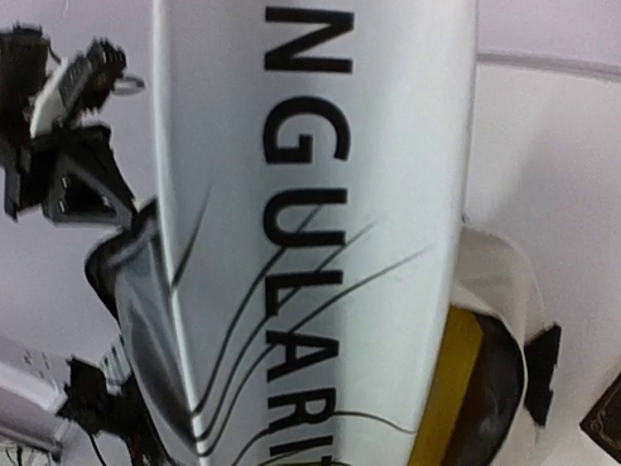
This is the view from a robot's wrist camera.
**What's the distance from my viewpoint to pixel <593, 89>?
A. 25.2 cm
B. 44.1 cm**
B. 44.1 cm

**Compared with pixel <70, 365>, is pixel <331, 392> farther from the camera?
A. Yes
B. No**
B. No

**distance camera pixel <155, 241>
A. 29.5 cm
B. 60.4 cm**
A. 29.5 cm

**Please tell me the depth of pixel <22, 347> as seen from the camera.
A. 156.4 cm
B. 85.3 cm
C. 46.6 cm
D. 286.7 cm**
C. 46.6 cm

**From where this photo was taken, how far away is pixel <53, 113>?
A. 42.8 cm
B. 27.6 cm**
B. 27.6 cm

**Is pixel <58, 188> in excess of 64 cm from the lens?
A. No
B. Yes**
A. No

